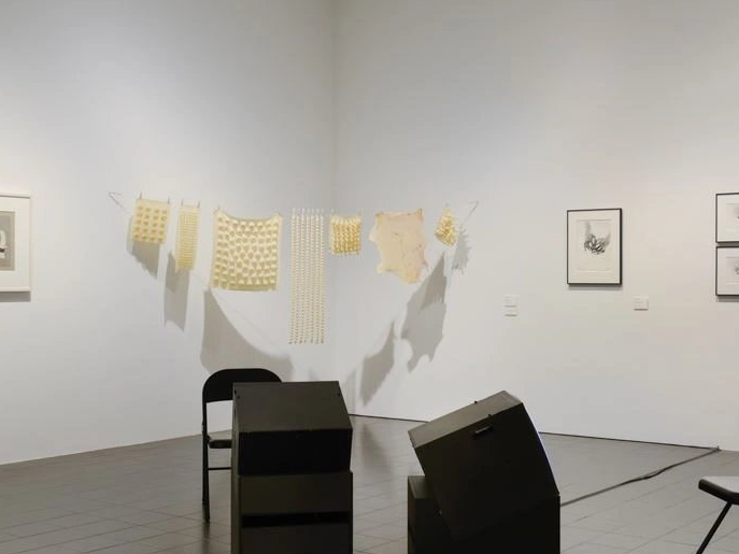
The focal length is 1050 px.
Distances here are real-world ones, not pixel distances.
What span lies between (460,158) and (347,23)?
2026 millimetres

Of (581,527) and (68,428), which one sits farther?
(68,428)

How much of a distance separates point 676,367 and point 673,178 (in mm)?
1532

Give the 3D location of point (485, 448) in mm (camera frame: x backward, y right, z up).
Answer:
(-4013, 452, -663)

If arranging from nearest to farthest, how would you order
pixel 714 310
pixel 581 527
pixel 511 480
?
pixel 511 480 < pixel 581 527 < pixel 714 310

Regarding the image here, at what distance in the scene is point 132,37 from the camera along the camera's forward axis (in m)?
8.76

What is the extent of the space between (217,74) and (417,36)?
6.37 ft

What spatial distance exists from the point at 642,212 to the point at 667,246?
1.19 ft

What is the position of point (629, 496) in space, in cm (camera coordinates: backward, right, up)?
(-639, 163, -137)

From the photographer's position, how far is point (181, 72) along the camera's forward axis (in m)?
9.12

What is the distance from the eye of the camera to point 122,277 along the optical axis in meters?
8.61

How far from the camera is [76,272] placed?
8.30 metres

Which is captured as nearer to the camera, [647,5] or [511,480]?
[511,480]

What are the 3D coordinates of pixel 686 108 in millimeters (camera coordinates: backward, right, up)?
(-8231, 2550, 1357)

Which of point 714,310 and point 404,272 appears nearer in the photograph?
point 714,310

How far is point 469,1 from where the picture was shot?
31.5 ft

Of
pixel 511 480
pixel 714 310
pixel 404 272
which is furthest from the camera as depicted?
pixel 404 272

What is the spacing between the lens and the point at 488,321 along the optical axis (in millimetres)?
9366

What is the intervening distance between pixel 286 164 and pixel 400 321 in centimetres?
185

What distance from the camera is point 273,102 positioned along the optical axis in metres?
9.96

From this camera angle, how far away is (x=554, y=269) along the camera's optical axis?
897 cm

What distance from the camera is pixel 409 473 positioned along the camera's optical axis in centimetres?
732

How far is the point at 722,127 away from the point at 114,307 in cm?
503
